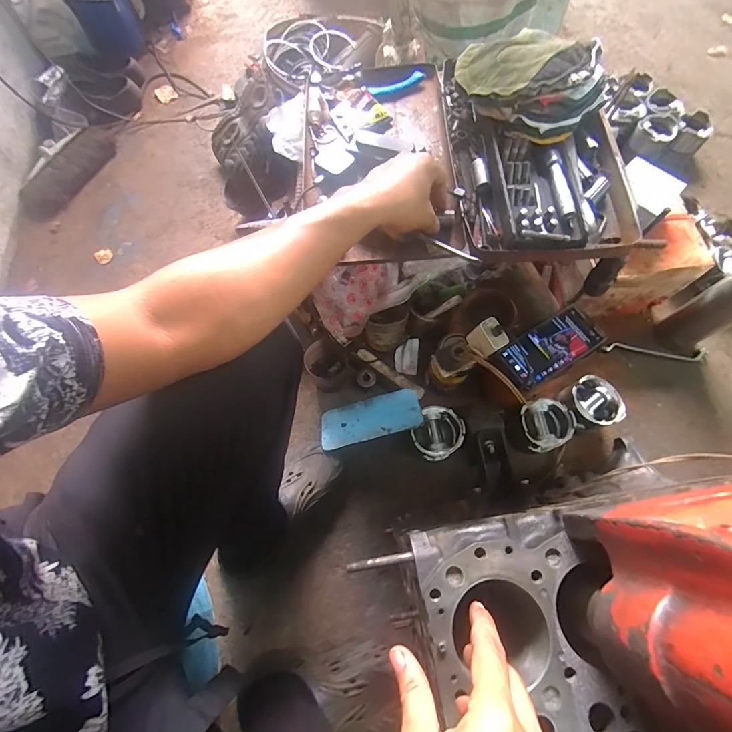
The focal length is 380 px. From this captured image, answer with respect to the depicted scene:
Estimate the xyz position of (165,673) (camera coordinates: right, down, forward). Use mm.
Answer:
(-192, 295, 364)

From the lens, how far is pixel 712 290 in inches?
27.28

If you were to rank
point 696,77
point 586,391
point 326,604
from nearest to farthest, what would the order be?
point 326,604
point 586,391
point 696,77

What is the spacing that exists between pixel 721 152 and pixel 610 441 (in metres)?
0.909

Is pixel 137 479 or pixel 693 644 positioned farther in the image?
pixel 137 479

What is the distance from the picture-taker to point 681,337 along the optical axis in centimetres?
77.9

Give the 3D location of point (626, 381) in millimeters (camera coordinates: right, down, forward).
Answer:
(544, 31, 791)

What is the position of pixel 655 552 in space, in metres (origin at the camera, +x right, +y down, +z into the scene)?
(0.215, 0.139, 0.282)

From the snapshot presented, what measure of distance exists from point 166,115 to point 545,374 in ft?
4.013

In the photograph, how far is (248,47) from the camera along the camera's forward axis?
1.167 metres

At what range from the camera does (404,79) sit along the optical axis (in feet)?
1.881

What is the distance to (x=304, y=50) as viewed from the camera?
2.409 ft

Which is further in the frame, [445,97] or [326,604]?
[326,604]

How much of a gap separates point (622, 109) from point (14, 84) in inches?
60.91

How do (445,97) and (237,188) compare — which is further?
(237,188)

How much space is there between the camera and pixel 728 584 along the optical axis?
9.06 inches

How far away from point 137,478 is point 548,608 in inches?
16.65

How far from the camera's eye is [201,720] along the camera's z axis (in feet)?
1.152

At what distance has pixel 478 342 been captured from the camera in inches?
23.29

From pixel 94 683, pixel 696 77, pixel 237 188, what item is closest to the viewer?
pixel 94 683

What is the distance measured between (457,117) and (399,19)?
0.598 feet

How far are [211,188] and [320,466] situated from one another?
798 millimetres

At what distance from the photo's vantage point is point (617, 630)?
0.288 meters
